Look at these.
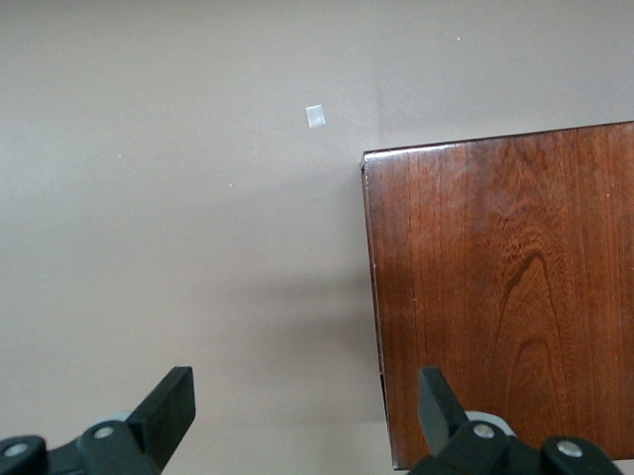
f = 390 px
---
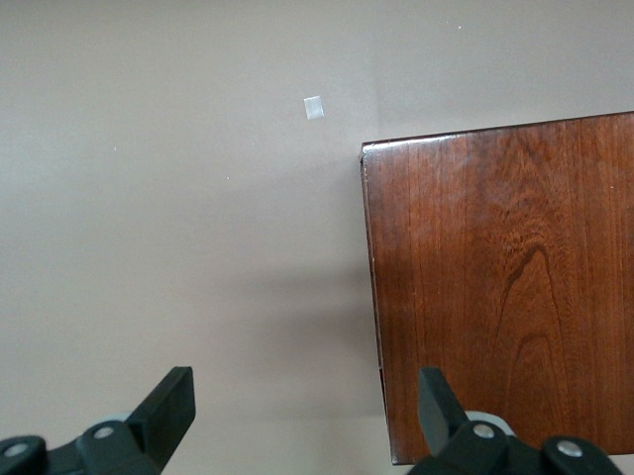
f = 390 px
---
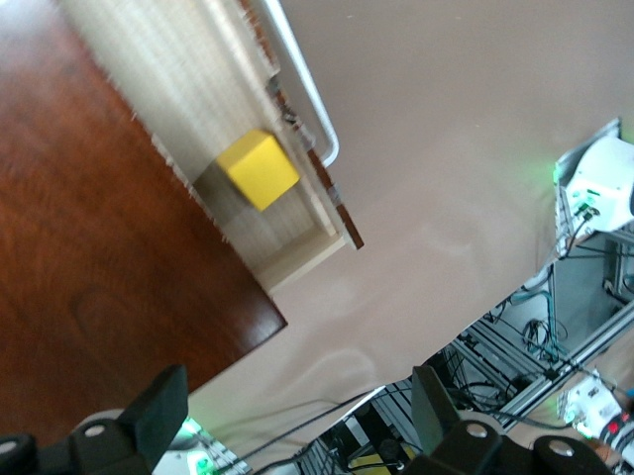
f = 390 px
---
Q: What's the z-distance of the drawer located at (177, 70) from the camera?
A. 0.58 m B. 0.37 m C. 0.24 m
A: B
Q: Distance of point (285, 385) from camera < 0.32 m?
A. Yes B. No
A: B
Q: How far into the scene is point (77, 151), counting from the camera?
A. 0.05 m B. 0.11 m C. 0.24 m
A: C
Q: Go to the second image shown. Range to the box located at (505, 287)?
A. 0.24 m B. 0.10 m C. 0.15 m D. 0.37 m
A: D
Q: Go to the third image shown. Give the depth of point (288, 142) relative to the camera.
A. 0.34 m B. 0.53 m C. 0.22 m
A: A
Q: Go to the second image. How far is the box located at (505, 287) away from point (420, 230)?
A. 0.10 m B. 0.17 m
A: A
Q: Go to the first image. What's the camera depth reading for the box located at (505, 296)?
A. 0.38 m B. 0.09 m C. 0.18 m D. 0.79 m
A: A
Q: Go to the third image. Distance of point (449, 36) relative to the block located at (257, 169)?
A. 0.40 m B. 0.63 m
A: A
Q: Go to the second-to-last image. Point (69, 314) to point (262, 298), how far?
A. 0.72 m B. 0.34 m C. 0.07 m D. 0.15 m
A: B
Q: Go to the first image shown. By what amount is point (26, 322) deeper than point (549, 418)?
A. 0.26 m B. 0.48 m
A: A
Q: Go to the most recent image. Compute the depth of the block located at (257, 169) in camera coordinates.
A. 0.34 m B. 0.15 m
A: A
